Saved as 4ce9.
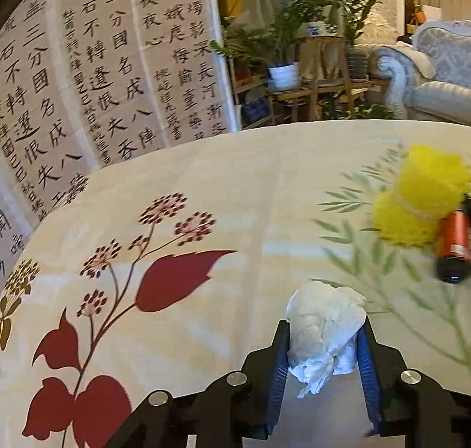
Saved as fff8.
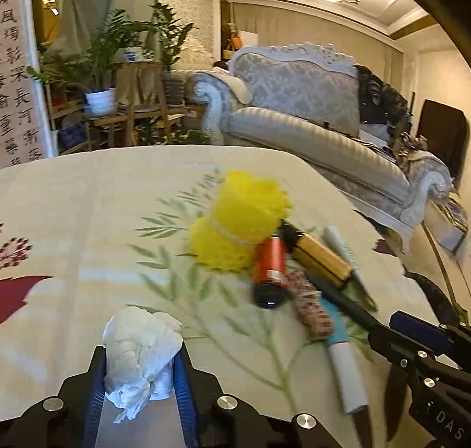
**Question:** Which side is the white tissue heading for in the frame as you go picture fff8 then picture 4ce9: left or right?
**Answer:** right

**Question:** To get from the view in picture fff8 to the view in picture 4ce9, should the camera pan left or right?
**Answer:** left

